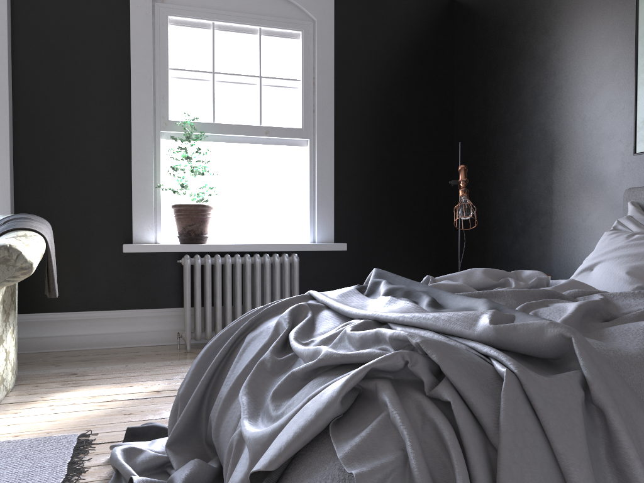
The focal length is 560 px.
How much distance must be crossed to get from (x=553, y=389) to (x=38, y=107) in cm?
474

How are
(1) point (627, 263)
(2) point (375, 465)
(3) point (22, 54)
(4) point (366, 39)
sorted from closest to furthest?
1. (2) point (375, 465)
2. (1) point (627, 263)
3. (3) point (22, 54)
4. (4) point (366, 39)

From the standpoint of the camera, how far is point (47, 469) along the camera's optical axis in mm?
2338

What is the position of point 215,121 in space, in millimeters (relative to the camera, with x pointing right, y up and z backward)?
(-966, 1186, -5051)

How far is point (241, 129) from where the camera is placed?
5102 mm

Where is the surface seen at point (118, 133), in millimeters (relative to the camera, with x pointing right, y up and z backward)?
(-1780, 1047, -4878)

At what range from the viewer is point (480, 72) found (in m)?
5.43

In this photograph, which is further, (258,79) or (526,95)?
(258,79)

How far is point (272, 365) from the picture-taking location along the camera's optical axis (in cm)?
191

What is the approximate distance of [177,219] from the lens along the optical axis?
482 centimetres

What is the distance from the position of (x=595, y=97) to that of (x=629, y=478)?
357 centimetres

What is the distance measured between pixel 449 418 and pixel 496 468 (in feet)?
0.47

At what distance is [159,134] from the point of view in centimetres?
488

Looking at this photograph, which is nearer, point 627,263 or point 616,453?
point 616,453

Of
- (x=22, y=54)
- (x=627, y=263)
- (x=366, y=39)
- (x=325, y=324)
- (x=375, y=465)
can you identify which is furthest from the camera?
(x=366, y=39)

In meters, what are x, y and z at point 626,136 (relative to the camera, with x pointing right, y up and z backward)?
(2.09, 0.80, -3.83)

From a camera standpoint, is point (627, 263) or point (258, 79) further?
point (258, 79)

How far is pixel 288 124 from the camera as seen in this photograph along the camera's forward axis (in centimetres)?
526

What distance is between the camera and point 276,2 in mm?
5183

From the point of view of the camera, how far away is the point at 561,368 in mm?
1398

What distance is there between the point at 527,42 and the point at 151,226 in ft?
11.8

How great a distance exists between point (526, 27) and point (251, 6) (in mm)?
2444

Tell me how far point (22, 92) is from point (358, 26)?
3.14 m
